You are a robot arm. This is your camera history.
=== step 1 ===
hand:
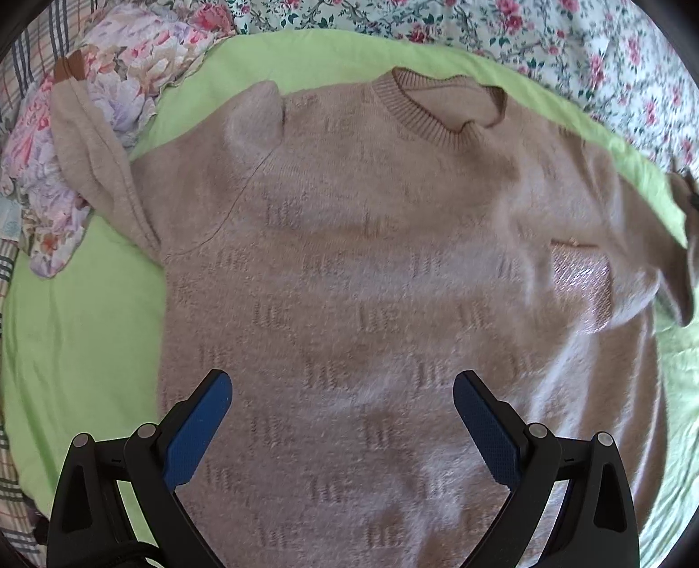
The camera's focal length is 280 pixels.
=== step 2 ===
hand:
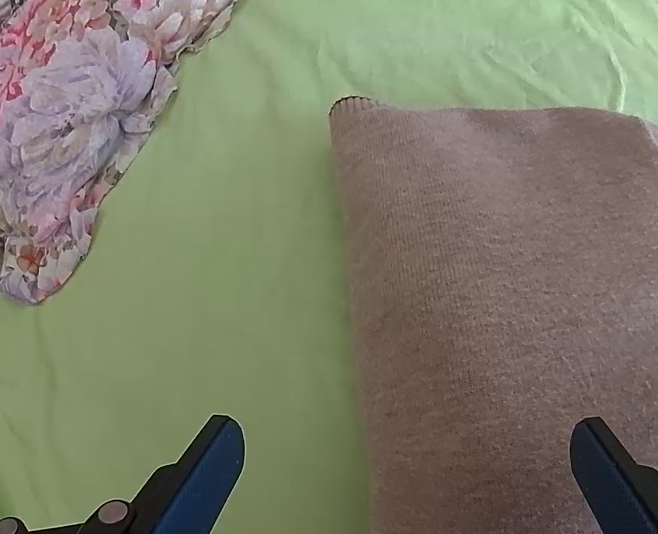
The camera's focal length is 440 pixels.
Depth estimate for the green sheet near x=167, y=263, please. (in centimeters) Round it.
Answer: 30 cm
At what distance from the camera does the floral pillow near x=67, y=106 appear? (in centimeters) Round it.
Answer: 34 cm
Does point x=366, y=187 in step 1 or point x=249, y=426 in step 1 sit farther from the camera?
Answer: point x=366, y=187 in step 1
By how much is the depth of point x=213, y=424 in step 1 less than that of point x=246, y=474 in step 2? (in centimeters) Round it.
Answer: 12 cm
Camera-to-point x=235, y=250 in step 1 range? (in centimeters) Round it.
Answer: 18 cm
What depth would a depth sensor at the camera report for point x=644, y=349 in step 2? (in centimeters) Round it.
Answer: 14 cm
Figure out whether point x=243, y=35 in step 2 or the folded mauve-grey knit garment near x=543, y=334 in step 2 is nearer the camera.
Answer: the folded mauve-grey knit garment near x=543, y=334 in step 2
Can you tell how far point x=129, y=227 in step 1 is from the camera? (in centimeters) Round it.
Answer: 17 cm
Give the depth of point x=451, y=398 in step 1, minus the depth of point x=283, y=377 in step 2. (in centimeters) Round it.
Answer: -7 cm
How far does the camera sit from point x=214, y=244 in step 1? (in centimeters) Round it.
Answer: 18 cm
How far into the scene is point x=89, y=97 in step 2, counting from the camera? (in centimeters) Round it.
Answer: 35 cm
